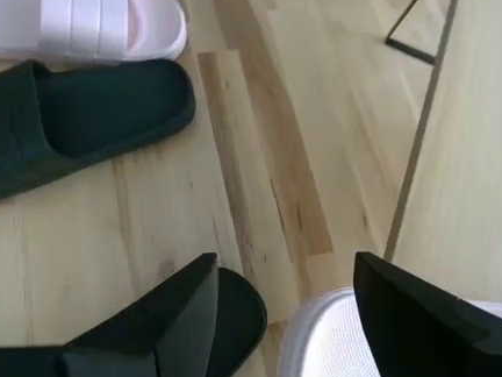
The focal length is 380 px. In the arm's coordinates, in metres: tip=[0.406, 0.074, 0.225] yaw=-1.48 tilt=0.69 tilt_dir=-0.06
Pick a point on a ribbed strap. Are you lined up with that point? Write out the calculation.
Ribbed strap: pixel (9, 156)
Where the gripper would land if it went straight down: (238, 307)
Error right in the picture: about -0.179 m
Error up in the picture: about 0.108 m
Picture right, in the arm's axes = (cos(yaw), sin(yaw)) = (cos(-1.48), sin(-1.48)) = (0.091, -0.996)
Picture up, in the arm's axes = (-sin(yaw), cos(yaw)) = (0.996, 0.091)
Move = error right * picture right + error up * picture up = -0.179 * (0.091, -0.996) + 0.108 * (0.996, 0.091) = (0.091, 0.188) m
Goal = tip + move = (0.406, 0.074) + (0.091, 0.188) = (0.497, 0.262) m
Length of the move = sqrt(0.091^2 + 0.188^2) = 0.209 m
Lined up (within 0.02 m)? 0.209 >= 0.02, so no
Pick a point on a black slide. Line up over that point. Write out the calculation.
Black slide: pixel (35, 122)
Where the gripper would land if it went straight down: (238, 307)
Error right in the picture: about -0.160 m
Error up in the picture: about 0.131 m
Picture right, in the arm's axes = (cos(yaw), sin(yaw)) = (cos(-1.48), sin(-1.48)) = (0.091, -0.996)
Picture up, in the arm's axes = (-sin(yaw), cos(yaw)) = (0.996, 0.091)
Move = error right * picture right + error up * picture up = -0.160 * (0.091, -0.996) + 0.131 * (0.996, 0.091) = (0.116, 0.171) m
Goal = tip + move = (0.406, 0.074) + (0.116, 0.171) = (0.522, 0.245) m
Length of the move = sqrt(0.116^2 + 0.171^2) = 0.207 m
Lined up already (within 0.02 m)? 0.207 >= 0.02, so no
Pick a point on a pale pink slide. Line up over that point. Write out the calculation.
Pale pink slide: pixel (69, 27)
Where the gripper would land if it went straight down: (238, 307)
Error right in the picture: about -0.154 m
Error up in the picture: about 0.232 m
Picture right, in the arm's axes = (cos(yaw), sin(yaw)) = (cos(-1.48), sin(-1.48)) = (0.091, -0.996)
Picture up, in the arm's axes = (-sin(yaw), cos(yaw)) = (0.996, 0.091)
Move = error right * picture right + error up * picture up = -0.154 * (0.091, -0.996) + 0.232 * (0.996, 0.091) = (0.217, 0.174) m
Goal = tip + move = (0.406, 0.074) + (0.217, 0.174) = (0.623, 0.248) m
Length of the move = sqrt(0.217^2 + 0.174^2) = 0.278 m
Lined up already (within 0.02 m)? 0.278 >= 0.02, so no
